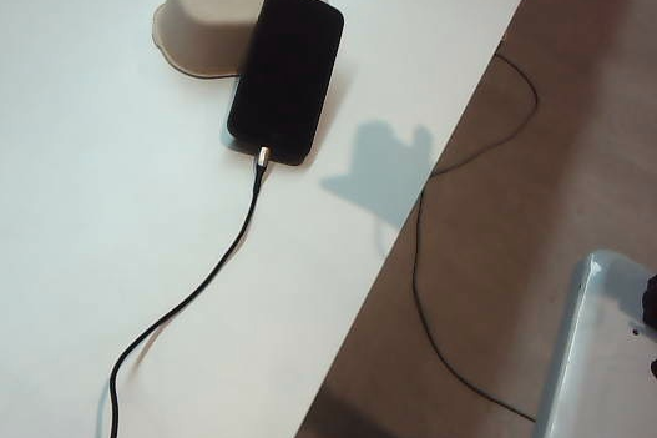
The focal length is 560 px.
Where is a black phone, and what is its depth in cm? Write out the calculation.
Location: (289, 61)
Edges: (245, 62), (326, 85)
Size in the image = sqrt((326 - 245)^2 + (85 - 62)^2) = 84 px
Actual size: about 8.0 cm
Depth = focal length * actual size / size in the image = 560 * 8.0 / 84 = 53.3 cm
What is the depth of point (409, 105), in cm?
59.9
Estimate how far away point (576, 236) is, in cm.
155.1
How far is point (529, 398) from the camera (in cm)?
127.5
